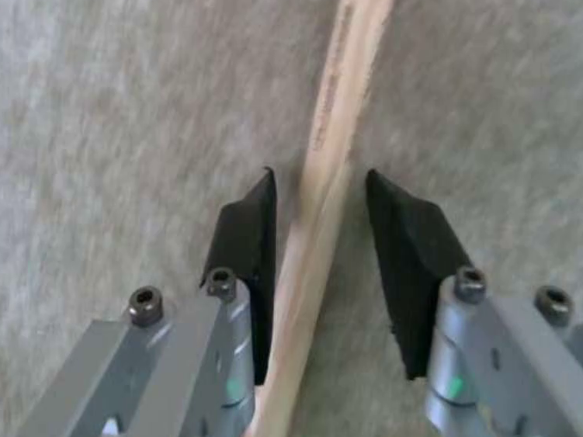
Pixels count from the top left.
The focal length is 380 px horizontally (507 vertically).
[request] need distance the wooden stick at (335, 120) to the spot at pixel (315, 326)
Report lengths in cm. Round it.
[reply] 5 cm
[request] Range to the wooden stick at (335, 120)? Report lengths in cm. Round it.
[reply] 12 cm
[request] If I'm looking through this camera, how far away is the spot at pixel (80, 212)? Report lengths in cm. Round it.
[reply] 15 cm
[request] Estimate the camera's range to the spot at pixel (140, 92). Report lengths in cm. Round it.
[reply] 14 cm
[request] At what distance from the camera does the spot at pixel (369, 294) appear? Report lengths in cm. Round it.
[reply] 13 cm
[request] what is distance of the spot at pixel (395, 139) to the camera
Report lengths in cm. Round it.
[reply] 12 cm
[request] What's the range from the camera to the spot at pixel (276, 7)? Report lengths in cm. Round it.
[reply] 13 cm
